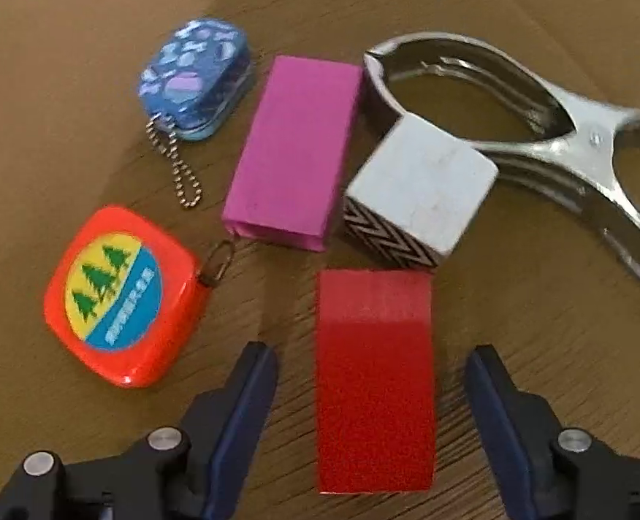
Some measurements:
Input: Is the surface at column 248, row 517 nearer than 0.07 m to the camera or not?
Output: No.
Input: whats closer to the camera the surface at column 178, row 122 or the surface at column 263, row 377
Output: The surface at column 263, row 377.
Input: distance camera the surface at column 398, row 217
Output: 0.101 m.
